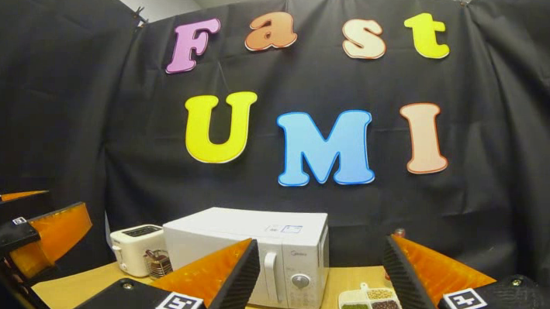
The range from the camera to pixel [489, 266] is 575 mm.
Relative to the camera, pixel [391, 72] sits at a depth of 840 mm.
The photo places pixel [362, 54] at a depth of 878 mm.
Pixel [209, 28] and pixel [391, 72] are 887 mm apart.
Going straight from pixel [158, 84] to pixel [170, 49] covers 214 mm.
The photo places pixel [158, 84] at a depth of 1071 mm.
